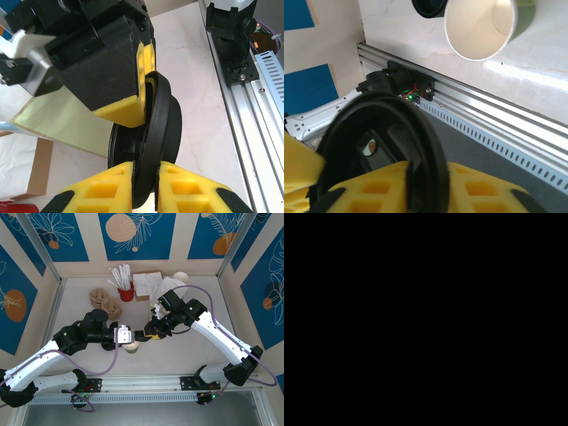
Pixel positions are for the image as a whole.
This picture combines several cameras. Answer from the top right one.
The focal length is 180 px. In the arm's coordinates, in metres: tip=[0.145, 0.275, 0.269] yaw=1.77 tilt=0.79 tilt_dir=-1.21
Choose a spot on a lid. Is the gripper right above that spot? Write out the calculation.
Lid: pixel (379, 113)
Spot straight below the gripper: (555, 59)
Gap right in the picture: about -0.039 m
Gap up in the picture: about 0.018 m (measured in the arm's xy plane; from this camera angle, the point appears below the landing spot)
Picture right, in the arm's axes = (cos(yaw), sin(yaw)) = (cos(1.77), sin(1.77)) = (-0.198, 0.980)
Picture up, in the arm's axes = (-sin(yaw), cos(yaw)) = (-0.980, -0.198)
Move = gap right * picture right + gap up * picture up = -0.039 * (-0.198, 0.980) + 0.018 * (-0.980, -0.198) = (-0.010, -0.042) m
New position = tip + move = (0.145, 0.275) + (-0.010, -0.042) = (0.135, 0.233) m
Distance to move = sqrt((-0.010)^2 + (-0.042)^2) = 0.043 m
Lined up (within 0.02 m)? 0.043 >= 0.02, so no
